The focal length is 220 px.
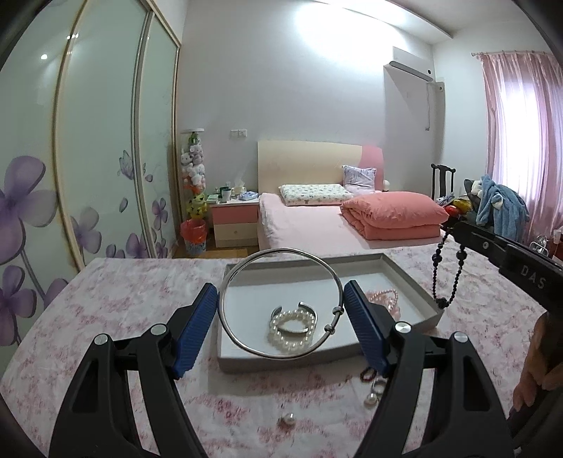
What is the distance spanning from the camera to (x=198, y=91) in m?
1.843

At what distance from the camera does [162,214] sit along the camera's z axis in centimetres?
174.8

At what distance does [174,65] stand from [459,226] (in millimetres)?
2588

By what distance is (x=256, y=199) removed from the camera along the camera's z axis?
206.9 centimetres

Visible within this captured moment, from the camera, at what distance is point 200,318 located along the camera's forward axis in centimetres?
8.8

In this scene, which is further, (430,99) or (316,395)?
(430,99)

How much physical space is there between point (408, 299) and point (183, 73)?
262.2cm

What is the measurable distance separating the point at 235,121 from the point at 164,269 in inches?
79.97

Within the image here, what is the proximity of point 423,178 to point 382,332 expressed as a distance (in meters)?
3.307

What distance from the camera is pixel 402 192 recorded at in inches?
57.38

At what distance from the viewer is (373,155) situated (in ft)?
7.570

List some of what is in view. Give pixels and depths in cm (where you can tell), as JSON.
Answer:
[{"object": "thin silver bangle", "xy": [282, 252]}, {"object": "grey tray", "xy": [412, 282], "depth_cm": 33.5}, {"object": "white pearl bracelet", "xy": [292, 328]}, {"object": "pink bead bracelet", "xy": [385, 299]}]

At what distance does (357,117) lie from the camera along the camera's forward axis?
7.181ft

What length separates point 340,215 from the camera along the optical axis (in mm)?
1713

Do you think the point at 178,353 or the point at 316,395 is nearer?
the point at 178,353

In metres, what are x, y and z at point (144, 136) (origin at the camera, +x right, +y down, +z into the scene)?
(-1.027, -0.697, 1.285)

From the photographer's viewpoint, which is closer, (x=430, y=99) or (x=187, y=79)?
(x=187, y=79)

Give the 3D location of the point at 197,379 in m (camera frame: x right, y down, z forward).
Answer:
(-0.098, 0.177, 0.196)
